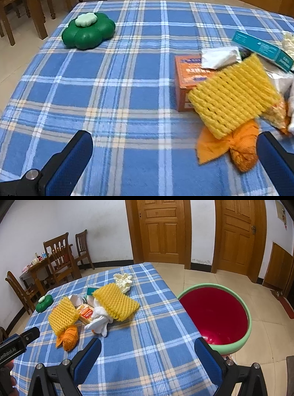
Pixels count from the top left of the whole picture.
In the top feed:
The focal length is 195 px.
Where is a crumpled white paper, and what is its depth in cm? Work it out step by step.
Position in the image: (221, 57)
Opposite edges: (201, 59), (241, 55)
Apparent size = √((241 − 201)² + (59 − 55)²) = 40 px
Real size ≈ 4.5 cm
Depth = focal length × real size / apparent size = 195 × 4.5 / 40 = 21.9 cm
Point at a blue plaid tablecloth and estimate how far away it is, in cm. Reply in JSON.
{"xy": [121, 88], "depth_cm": 23.9}
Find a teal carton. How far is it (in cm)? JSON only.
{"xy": [263, 49], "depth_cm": 23.2}
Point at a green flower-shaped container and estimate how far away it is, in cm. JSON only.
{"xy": [88, 32], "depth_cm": 28.4}
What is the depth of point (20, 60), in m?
1.097
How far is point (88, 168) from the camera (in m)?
0.163
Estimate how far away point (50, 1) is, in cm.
138.6
